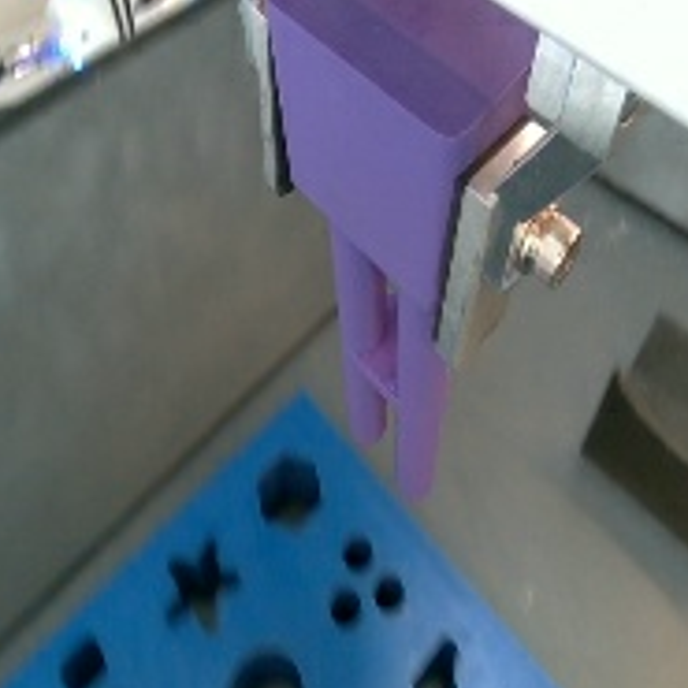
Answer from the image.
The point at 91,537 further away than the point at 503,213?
Yep
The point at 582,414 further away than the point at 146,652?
Yep
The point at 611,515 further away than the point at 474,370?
Nope
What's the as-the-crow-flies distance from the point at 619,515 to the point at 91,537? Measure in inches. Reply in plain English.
About 14.9 inches.
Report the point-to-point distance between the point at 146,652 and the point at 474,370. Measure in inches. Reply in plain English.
The distance is about 11.6 inches.
